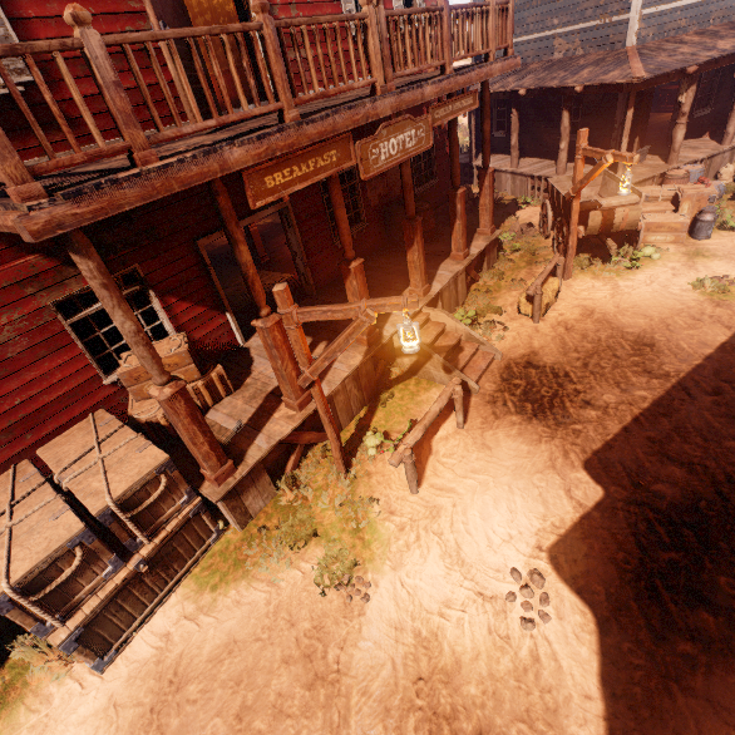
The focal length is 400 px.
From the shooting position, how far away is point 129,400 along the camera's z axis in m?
6.65

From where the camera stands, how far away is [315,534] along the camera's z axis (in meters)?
5.81

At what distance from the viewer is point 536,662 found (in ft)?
13.8

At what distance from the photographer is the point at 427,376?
8.08m

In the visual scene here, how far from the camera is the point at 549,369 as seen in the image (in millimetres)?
7724

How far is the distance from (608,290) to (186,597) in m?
10.4

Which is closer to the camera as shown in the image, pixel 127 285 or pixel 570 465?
pixel 570 465

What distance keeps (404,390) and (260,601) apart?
14.3ft

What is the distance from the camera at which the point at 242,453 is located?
19.8ft

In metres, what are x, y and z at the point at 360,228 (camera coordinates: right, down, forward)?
(-0.19, -3.75, 10.84)

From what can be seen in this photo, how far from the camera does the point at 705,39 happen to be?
12.0 metres

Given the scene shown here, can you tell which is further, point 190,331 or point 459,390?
point 190,331

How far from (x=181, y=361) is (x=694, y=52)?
1576 cm

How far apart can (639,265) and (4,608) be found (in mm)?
12811

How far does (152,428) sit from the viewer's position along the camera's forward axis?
249 inches

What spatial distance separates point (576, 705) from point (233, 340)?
25.5 ft

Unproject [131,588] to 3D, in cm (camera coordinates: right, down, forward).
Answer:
(-295, 276, 503)

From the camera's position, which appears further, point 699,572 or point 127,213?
point 127,213

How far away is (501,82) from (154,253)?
14927 mm

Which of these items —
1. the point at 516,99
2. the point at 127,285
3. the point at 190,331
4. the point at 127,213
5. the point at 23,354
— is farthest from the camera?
the point at 516,99

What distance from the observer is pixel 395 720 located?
4.04 metres

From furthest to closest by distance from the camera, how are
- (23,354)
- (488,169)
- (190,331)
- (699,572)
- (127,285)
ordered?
(127,285) → (488,169) → (190,331) → (23,354) → (699,572)

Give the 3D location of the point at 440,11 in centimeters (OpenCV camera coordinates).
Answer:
(121, -586, 659)
